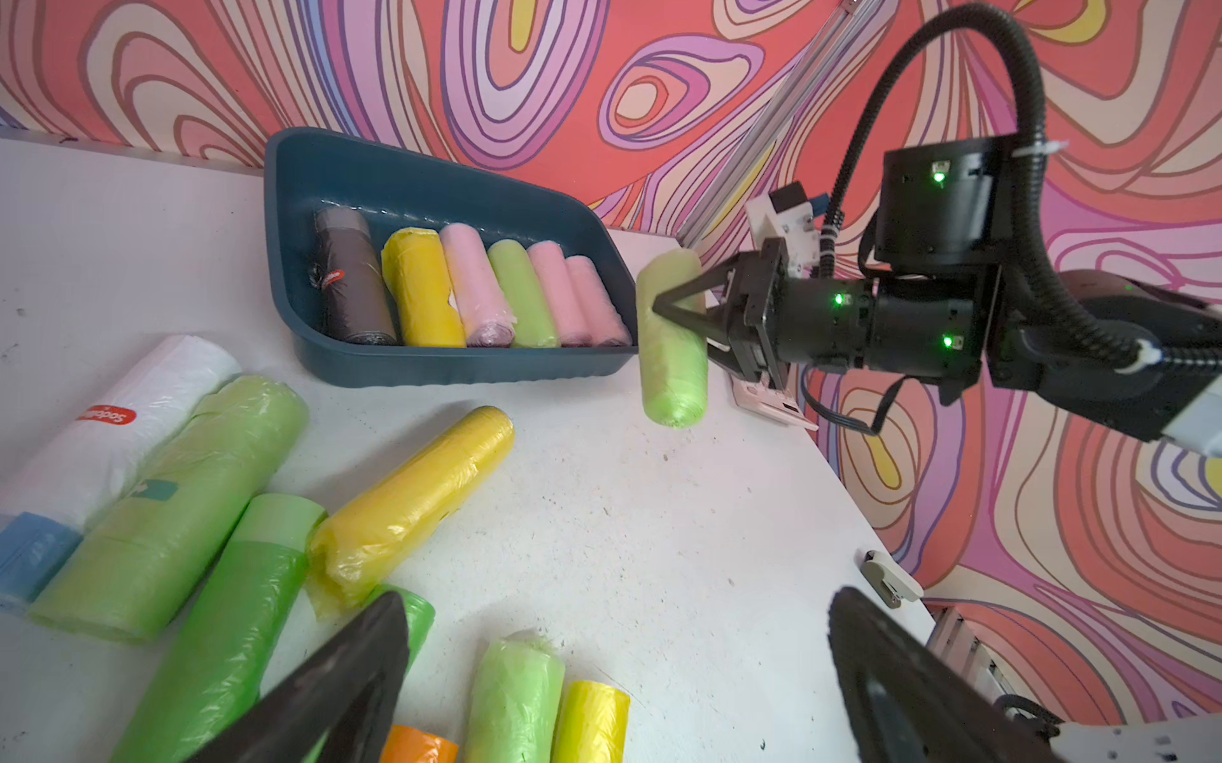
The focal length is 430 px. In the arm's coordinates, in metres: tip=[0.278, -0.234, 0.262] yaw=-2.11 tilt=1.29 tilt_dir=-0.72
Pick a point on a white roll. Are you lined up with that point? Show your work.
White roll: at (132, 423)
Spot straight below the gripper: (406, 735)
Gap right in the picture ≈ -0.184 m
Gap up in the picture ≈ 0.117 m
Picture right, in the arm's axes = (cos(yaw), sin(yaw)) = (cos(-2.11), sin(-2.11)) = (-0.513, -0.858)
Picture up, in the arm's axes = (-sin(yaw), cos(yaw)) = (0.858, -0.513)
Move = gap right * picture right + gap up * picture up = -0.184 * (-0.513, -0.858) + 0.117 * (0.858, -0.513) = (0.195, 0.098) m
Target = tip + move = (0.278, -0.234) + (0.195, 0.098) = (0.473, -0.136) m
Length of the move = sqrt(0.195^2 + 0.098^2) = 0.218 m
Lined up (within 0.02 m)? 0.218 >= 0.02, so no
